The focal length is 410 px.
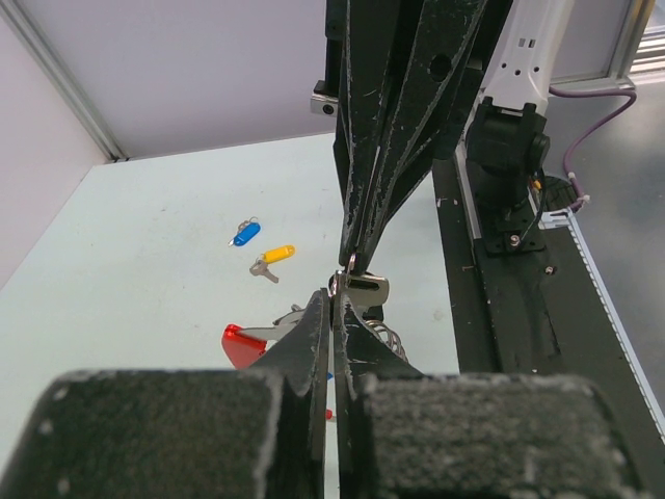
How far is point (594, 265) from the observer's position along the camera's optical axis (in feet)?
1.536

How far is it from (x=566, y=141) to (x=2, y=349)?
2.925 feet

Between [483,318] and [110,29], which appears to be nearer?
[483,318]

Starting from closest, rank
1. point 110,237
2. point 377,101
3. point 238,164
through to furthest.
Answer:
point 377,101 < point 110,237 < point 238,164

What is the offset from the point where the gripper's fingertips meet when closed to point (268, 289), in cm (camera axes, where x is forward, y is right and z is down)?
(39.9, -8.9, 3.2)

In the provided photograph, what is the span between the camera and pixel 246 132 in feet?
2.840

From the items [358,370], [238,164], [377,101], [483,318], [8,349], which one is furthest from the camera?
[238,164]

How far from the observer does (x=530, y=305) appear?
0.452 meters

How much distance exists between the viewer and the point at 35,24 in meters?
0.730

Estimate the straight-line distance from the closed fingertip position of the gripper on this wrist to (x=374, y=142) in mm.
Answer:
62

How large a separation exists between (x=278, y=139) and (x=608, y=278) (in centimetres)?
60.8

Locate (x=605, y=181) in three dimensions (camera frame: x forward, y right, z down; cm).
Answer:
(55.5, 37.2, -9.8)

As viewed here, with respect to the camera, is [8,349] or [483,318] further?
[8,349]

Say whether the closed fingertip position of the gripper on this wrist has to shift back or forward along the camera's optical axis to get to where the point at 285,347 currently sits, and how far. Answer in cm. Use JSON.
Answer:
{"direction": "back", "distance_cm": 5.6}

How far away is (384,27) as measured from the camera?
144mm

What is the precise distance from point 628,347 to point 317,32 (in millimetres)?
655

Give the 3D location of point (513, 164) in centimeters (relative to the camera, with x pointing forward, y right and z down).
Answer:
(46.1, 20.3, -10.0)

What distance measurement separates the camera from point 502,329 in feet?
1.446

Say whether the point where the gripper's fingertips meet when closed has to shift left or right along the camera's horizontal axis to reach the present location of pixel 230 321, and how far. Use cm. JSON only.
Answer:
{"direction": "left", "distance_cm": 13.6}

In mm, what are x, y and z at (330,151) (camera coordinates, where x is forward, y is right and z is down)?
(735, -9, -183)

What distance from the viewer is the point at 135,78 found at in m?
0.795

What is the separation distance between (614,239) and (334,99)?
44.7cm

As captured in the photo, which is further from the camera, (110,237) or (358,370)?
(110,237)

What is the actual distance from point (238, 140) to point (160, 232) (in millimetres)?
305

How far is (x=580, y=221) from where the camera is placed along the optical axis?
51.7cm

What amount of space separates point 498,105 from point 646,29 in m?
0.534

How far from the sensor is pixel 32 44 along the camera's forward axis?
0.735 metres
